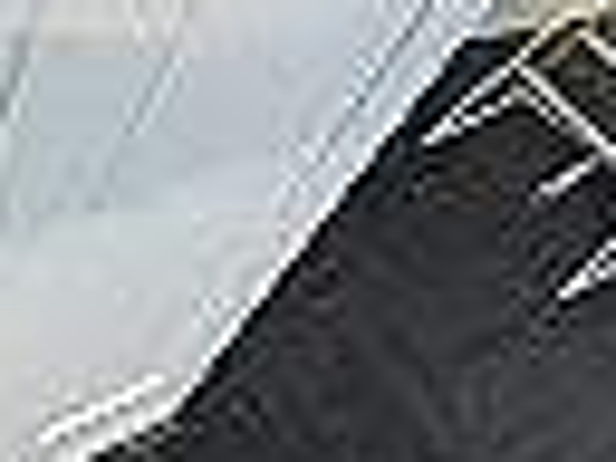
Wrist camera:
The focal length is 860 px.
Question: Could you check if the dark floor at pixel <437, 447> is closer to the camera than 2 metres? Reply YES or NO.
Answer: YES

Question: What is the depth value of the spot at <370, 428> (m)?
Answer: 1.50

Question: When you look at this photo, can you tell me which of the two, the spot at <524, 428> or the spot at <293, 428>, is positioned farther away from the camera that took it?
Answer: spot at <524, 428>

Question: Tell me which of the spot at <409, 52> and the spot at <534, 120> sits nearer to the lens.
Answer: spot at <409, 52>

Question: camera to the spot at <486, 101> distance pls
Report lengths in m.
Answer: 2.46

